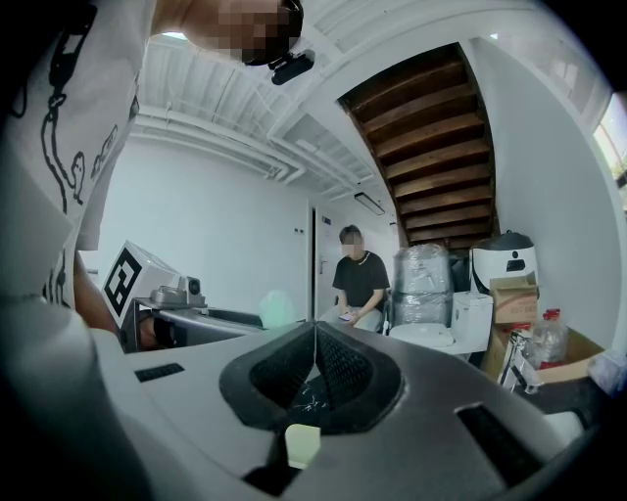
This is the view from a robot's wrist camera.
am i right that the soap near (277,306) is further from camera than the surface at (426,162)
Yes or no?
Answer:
No
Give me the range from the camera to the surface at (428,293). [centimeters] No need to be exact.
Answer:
103 centimeters
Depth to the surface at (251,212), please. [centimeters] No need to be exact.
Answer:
191 centimeters
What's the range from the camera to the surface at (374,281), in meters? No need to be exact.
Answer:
1.13 meters
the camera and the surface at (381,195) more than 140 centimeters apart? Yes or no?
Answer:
Yes
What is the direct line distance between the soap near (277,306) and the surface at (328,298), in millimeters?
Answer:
2715 millimeters
